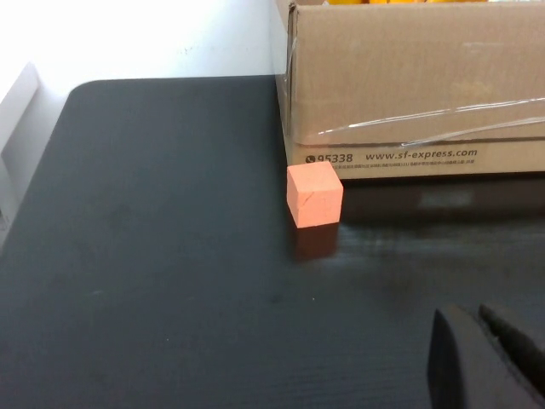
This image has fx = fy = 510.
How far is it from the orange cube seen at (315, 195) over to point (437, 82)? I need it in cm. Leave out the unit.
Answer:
12.3
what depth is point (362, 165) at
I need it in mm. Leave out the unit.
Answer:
441
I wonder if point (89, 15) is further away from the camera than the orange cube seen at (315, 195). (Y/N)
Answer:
Y
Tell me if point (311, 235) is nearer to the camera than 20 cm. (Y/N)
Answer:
N
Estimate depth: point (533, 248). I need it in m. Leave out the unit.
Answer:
0.390
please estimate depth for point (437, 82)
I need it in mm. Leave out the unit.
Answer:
386
